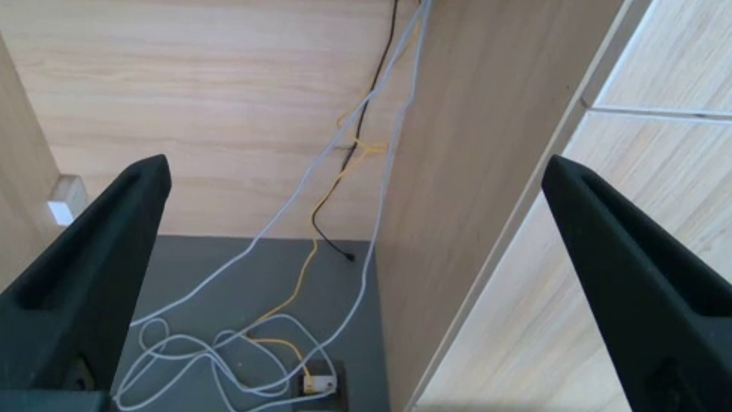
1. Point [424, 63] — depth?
~87.0 centimeters
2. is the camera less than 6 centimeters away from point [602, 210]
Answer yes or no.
No
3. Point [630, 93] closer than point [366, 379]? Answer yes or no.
Yes
